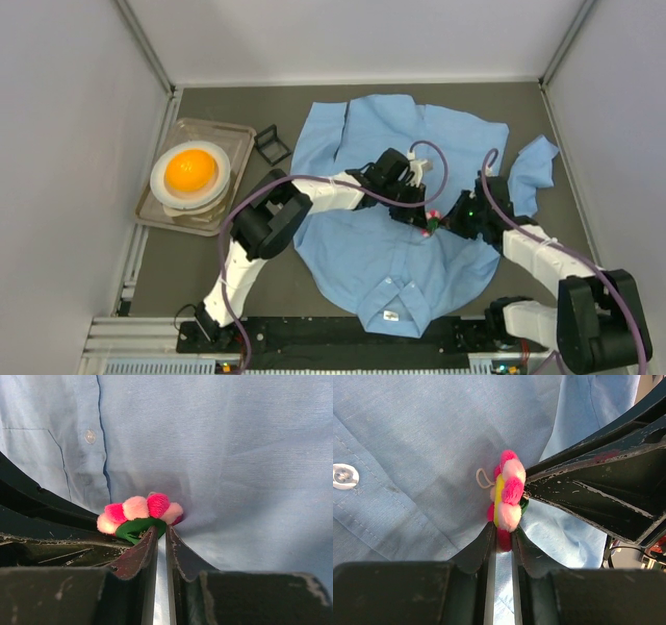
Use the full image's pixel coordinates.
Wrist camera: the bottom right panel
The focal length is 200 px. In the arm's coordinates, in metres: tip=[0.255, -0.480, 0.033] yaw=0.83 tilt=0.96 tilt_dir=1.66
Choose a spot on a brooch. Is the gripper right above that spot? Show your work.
Brooch: pixel (507, 500)
Spot straight below the gripper: (493, 522)
Gap right in the image: about -0.021 m (measured in the arm's xy plane; from this camera angle, the point appears right of the landing spot)
Gap up in the image: about 0.027 m
Image right, in the arm's axes = (cos(yaw), sin(yaw)) = (cos(0.83), sin(0.83)) = (0.675, 0.738)
Image up, in the arm's axes = (-sin(yaw), cos(yaw)) = (-0.738, 0.675)
Move = gap right * image right + gap up * image up = -0.021 * (0.675, 0.738) + 0.027 * (-0.738, 0.675) = (-0.034, 0.003) m
Goal = tip + move = (0.255, -0.480) + (-0.034, 0.003) = (0.221, -0.477) m
Distance to move = sqrt((-0.034)^2 + 0.003^2) = 0.034 m
Lined up (within 0.02 m)? 0.034 >= 0.02, so no
